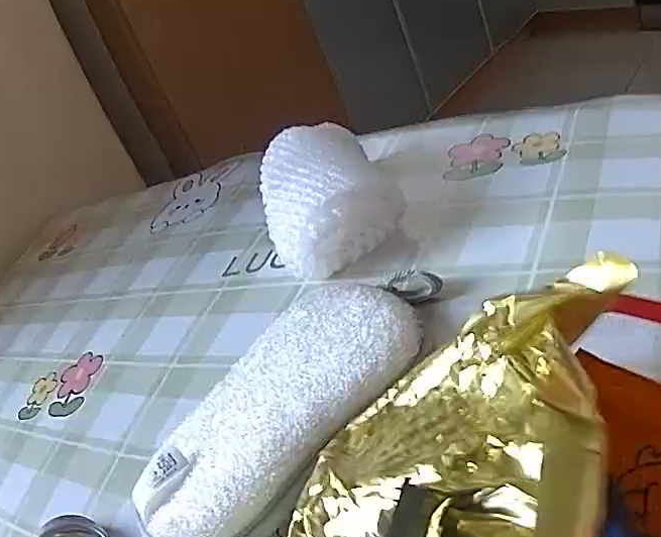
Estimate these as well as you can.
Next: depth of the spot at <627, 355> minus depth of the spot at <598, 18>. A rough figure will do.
-1.52 metres
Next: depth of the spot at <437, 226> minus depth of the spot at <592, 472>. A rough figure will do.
0.24 metres
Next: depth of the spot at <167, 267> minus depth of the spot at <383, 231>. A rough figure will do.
0.12 metres
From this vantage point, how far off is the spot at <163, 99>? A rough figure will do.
0.80 metres
